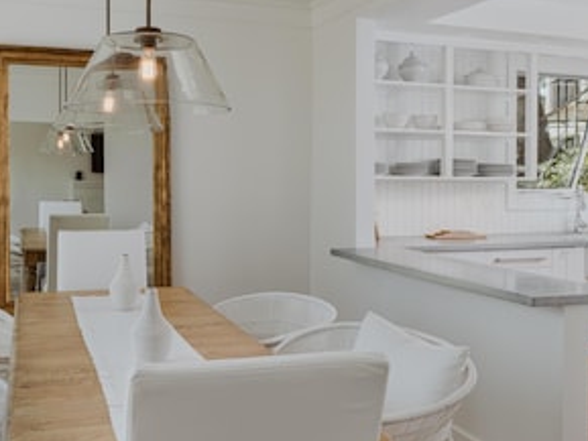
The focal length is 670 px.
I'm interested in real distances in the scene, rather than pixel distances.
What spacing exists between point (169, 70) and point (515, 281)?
70.0 inches

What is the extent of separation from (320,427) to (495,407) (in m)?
2.10

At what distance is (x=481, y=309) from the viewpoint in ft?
10.3

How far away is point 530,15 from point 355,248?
2203mm

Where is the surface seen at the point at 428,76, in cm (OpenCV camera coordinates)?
(99, -109, 504)

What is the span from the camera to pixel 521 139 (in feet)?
18.2

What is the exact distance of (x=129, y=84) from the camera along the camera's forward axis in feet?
6.95

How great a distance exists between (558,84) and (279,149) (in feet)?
8.76

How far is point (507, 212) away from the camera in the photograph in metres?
5.49

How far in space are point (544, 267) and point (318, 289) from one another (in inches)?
62.6

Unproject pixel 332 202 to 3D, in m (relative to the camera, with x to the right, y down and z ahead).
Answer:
(0.24, -0.13, 4.34)

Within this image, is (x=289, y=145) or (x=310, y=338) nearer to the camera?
(x=310, y=338)

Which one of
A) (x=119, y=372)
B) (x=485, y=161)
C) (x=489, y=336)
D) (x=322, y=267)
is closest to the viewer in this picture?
(x=119, y=372)

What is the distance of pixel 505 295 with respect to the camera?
282 centimetres

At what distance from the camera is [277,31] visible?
4.47 m

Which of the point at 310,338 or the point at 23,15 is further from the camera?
the point at 23,15

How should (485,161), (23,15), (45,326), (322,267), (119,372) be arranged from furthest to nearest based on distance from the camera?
(485,161) > (322,267) > (23,15) > (45,326) > (119,372)

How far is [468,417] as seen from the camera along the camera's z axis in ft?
10.8

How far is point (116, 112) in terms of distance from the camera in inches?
85.9

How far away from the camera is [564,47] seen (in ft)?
17.4

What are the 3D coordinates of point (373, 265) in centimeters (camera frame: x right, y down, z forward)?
(42, 23, 375)

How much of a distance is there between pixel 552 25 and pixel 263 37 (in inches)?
82.8

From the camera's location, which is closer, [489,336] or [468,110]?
[489,336]
